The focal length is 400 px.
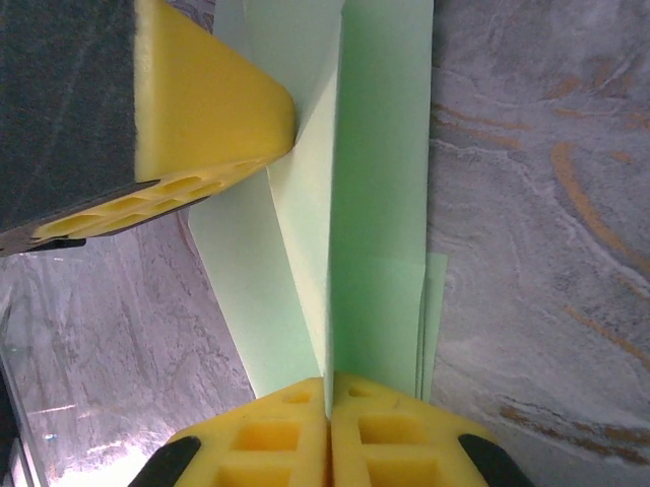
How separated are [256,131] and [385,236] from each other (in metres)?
0.04

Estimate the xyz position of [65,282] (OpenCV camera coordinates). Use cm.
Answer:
(-15.9, 2.4, 23.9)

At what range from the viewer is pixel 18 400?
282mm

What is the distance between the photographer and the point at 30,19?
0.07 m

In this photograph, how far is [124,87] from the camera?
0.234 ft

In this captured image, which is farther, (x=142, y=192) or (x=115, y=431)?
(x=115, y=431)

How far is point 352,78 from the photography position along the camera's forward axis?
103 mm

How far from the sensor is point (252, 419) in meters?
0.07

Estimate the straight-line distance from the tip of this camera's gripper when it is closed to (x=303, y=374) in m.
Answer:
0.02

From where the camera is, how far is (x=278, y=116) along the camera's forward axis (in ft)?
0.31

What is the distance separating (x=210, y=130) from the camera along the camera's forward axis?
0.265 feet

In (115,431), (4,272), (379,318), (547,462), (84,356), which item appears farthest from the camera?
(4,272)

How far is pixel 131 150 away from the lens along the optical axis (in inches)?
2.84

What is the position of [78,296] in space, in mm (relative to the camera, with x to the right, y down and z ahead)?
(-141, 30, 223)

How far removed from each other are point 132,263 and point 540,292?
169 mm

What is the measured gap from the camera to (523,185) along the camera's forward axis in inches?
2.98

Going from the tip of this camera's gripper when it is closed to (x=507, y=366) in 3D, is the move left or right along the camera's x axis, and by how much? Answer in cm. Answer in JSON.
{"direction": "right", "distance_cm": 3.3}

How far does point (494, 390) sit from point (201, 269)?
0.347 ft

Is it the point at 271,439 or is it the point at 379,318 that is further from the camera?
the point at 379,318

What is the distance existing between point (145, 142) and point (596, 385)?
0.09 meters

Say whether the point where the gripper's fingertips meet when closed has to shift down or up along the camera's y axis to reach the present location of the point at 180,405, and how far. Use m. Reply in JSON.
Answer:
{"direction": "down", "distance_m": 0.024}

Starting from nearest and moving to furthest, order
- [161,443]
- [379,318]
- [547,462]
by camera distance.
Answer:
[547,462]
[379,318]
[161,443]

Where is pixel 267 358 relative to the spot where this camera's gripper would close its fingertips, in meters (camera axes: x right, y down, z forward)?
(-0.019, -0.001, 0.024)

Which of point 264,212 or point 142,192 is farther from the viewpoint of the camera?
point 264,212

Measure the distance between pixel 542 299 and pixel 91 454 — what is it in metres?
0.22

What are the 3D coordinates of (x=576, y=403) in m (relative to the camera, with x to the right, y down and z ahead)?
(0.043, 0.027, 0.067)

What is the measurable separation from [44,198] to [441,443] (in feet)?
0.26
